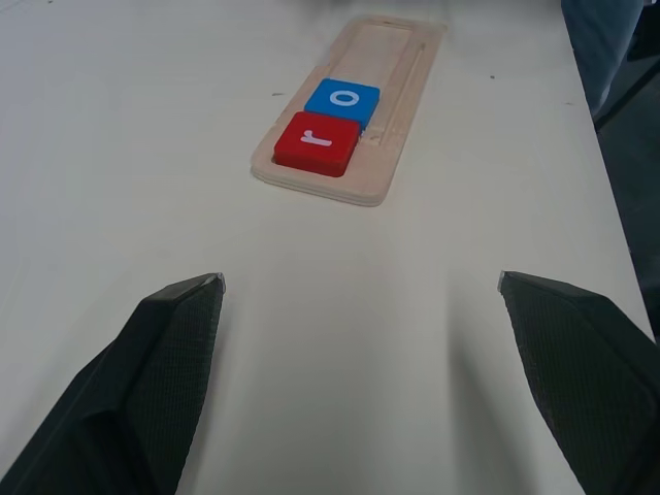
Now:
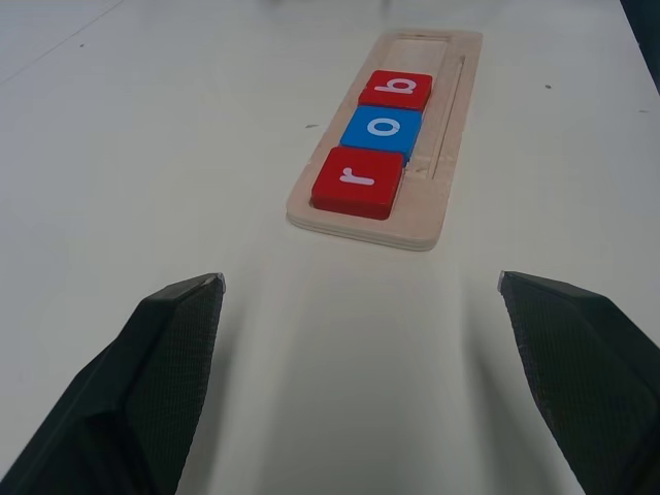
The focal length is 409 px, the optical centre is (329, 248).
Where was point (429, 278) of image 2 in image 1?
[374, 229]
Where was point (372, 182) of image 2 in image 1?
[330, 143]
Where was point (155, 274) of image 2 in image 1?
[124, 214]
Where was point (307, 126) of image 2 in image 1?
[275, 94]
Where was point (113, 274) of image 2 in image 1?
[84, 212]
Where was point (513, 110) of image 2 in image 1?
[462, 95]
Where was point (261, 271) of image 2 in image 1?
[224, 216]
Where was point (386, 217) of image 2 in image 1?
[340, 175]
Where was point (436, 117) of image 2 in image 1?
[393, 94]
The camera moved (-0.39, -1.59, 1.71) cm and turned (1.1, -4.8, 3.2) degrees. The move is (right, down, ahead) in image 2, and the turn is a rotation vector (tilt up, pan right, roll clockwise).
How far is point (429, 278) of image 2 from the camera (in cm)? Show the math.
Same point in image 1: (374, 229)
Lens distortion: small
Corrected for the turn = (374, 229) rotated by (-1.1, 4.8, -3.2) degrees = (408, 233)
Disparity in y = 233 − 278 = -45 px
Pixels from centre = 233 − 248 = -15 px
Depth = (focal length × move down − pixels from centre × move ahead) / disparity = (409 × (-1.59) − (-15) × 1.71) / (-45) = (-650.31 − (-25.65)) / (-45) = -624.66 / (-45) = 13.9 cm
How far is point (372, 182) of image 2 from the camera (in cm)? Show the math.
Same point in image 1: (330, 143)
Lens distortion: small
Corrected for the turn = (330, 143) rotated by (-1.1, 4.8, -3.2) degrees = (359, 150)
Disparity in y = 150 − 182 = -32 px
Pixels from centre = 150 − 248 = -98 px
Depth = (focal length × move down − pixels from centre × move ahead) / disparity = (409 × (-1.59) − (-98) × 1.71) / (-32) = (-650.31 − (-167.58)) / (-32) = -482.73 / (-32) = 15.1 cm
